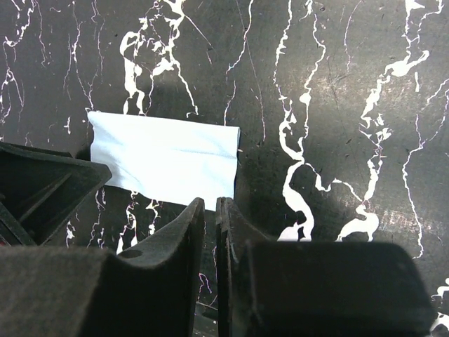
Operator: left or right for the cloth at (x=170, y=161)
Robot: Left.
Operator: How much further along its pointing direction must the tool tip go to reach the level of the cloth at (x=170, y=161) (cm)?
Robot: 6.6 cm.
